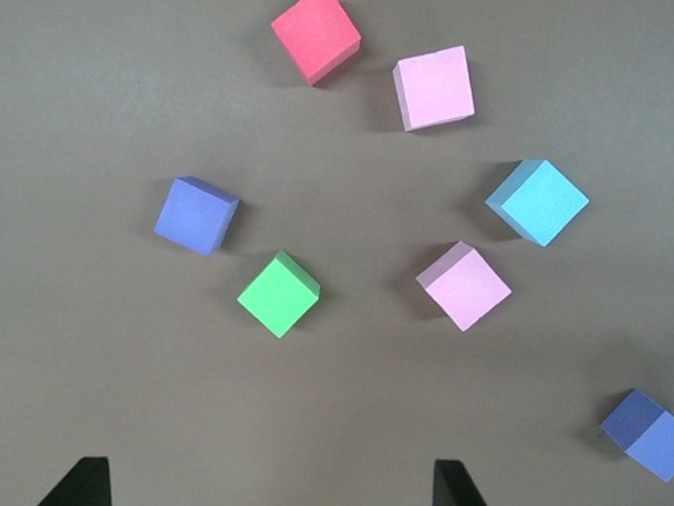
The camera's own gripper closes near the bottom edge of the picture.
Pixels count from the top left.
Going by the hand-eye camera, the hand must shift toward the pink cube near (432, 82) up.
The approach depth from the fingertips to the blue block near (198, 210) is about 39.0 cm.
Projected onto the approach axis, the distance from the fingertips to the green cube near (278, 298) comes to 39.7 cm.
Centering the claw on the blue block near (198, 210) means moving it 9.6 cm to the left and 10.1 cm up.
